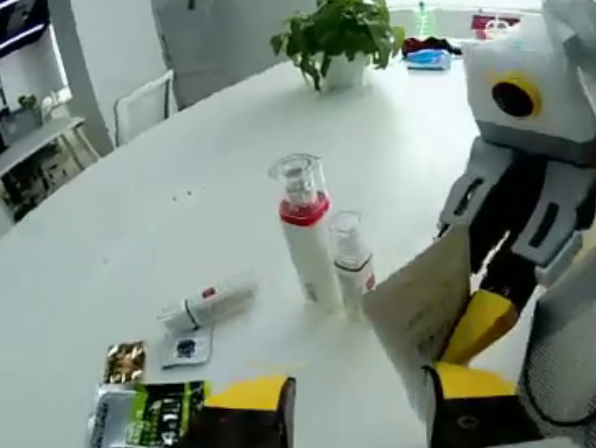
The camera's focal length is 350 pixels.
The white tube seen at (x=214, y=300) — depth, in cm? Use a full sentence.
The estimated depth of the white tube seen at (x=214, y=300) from the camera is 37.5 cm.
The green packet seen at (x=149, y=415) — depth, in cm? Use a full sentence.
The estimated depth of the green packet seen at (x=149, y=415) from the camera is 29.4 cm.
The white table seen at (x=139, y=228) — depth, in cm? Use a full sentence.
The estimated depth of the white table seen at (x=139, y=228) from the camera is 59.5 cm.
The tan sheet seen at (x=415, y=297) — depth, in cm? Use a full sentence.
The estimated depth of the tan sheet seen at (x=415, y=297) from the camera is 12.3 cm.
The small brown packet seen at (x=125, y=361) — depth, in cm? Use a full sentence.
The estimated depth of the small brown packet seen at (x=125, y=361) from the camera is 35.9 cm.
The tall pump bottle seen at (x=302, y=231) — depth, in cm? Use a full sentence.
The estimated depth of the tall pump bottle seen at (x=302, y=231) from the camera is 30.0 cm.
